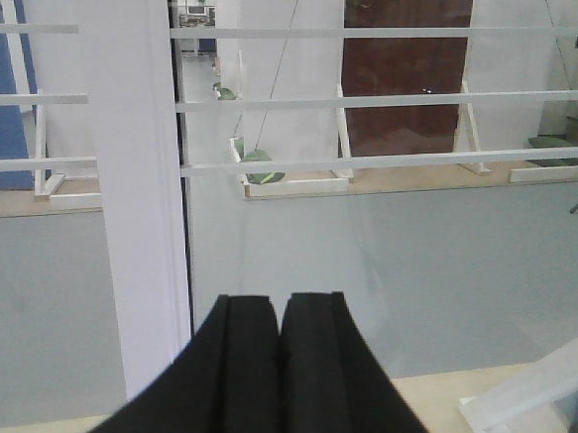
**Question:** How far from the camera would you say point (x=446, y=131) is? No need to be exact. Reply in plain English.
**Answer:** Roughly 528 mm from the viewpoint.

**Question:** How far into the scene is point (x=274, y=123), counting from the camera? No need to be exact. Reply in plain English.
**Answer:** Looks like 490 mm.

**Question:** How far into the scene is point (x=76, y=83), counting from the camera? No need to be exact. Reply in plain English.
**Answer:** About 489 mm.

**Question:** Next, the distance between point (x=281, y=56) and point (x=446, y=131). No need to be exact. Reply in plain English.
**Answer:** Straight line: 196 mm.

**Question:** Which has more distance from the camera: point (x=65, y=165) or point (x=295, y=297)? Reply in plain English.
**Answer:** I'd go with point (x=65, y=165).

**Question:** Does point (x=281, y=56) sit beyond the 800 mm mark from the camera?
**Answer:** no

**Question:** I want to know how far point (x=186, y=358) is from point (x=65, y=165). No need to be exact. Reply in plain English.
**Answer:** 486 mm

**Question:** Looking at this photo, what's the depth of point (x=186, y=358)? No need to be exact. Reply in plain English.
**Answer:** The camera is 88 mm from point (x=186, y=358).

